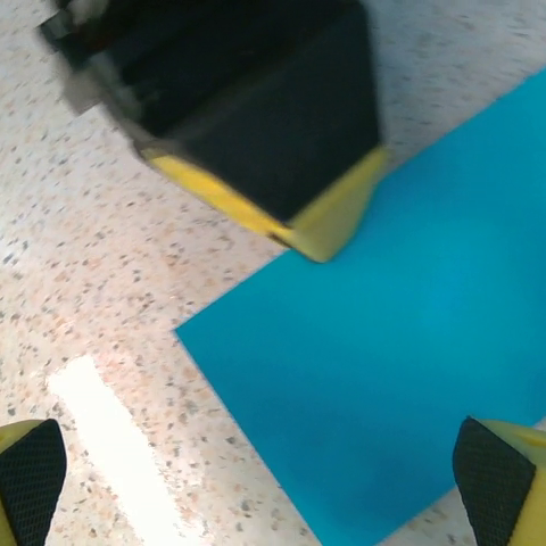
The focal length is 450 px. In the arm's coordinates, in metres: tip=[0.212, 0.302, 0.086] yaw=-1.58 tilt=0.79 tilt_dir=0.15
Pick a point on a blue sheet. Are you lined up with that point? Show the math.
Blue sheet: at (466, 302)
Where the gripper would land if lowered vertically: (286, 436)
Gap right in the image ~ 0.064 m
Gap up in the image ~ 0.044 m
Image right, in the arm's axes = (cos(yaw), sin(yaw)) = (cos(-1.58), sin(-1.58)) = (-0.009, -1.000)
Image up, in the arm's axes = (-sin(yaw), cos(yaw)) = (1.000, -0.009)
Move = gap right * image right + gap up * image up = 0.064 * (-0.009, -1.000) + 0.044 * (1.000, -0.009) = (0.043, -0.064) m
Target = tip + move = (0.212, 0.302) + (0.043, -0.064) = (0.255, 0.238) m
Length of the move = sqrt(0.043**2 + (-0.064)**2) = 0.077 m
Lined up (within 0.02 m)? 0.077 >= 0.02, so no
